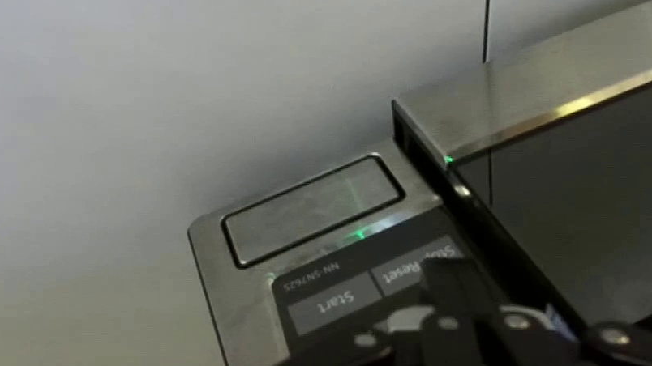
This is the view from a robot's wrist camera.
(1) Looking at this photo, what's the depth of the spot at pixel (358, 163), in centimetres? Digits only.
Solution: 22.8
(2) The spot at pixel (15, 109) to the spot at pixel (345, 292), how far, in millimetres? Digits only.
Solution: 125
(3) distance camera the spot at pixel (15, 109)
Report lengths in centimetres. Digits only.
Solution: 20.4
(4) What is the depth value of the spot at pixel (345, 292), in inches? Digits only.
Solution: 7.5
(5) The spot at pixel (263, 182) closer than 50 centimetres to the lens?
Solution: yes
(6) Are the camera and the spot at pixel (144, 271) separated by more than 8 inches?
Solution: yes
